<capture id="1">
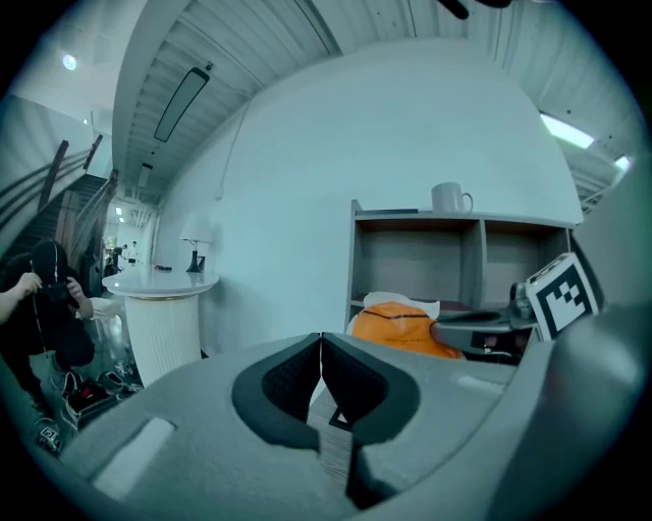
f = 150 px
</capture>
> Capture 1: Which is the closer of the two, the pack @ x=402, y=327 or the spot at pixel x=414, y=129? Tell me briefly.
The pack @ x=402, y=327 sits closer.
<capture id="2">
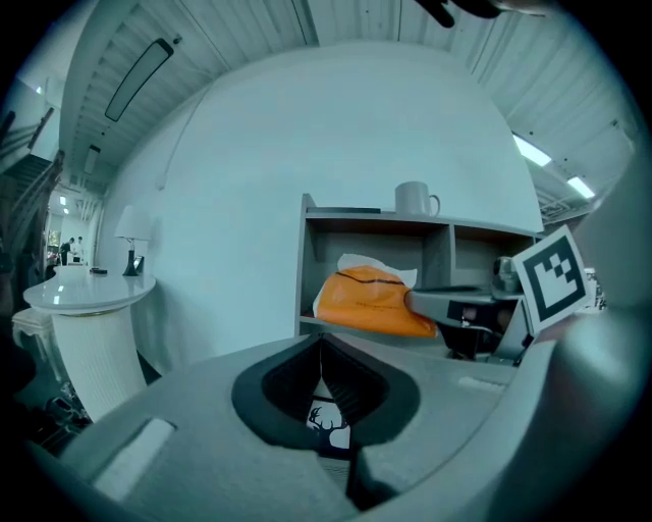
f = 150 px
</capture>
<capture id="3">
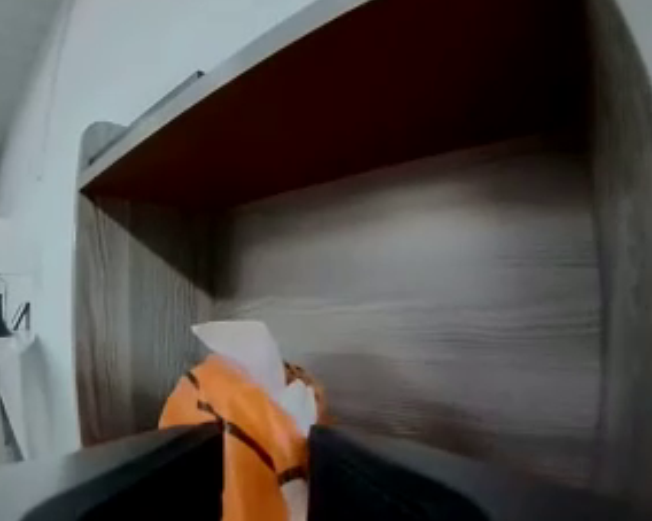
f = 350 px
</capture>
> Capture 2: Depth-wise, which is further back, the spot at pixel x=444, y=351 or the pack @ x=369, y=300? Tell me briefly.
The more distant is the spot at pixel x=444, y=351.
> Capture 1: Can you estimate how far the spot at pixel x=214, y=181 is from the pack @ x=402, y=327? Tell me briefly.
My estimate is 154.7 centimeters.
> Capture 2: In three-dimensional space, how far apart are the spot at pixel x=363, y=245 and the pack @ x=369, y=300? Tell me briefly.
Approximately 25.4 centimeters.
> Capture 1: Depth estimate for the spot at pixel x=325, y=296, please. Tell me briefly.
Estimated at 54.7 centimeters.
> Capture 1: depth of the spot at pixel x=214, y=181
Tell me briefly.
About 105.5 centimeters.
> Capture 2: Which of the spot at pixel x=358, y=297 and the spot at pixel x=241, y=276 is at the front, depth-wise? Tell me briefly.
That would be the spot at pixel x=358, y=297.
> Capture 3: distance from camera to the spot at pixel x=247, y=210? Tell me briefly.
Somewhere near 30.2 centimeters.
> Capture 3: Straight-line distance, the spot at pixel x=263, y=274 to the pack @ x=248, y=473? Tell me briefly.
18.6 centimeters or so.
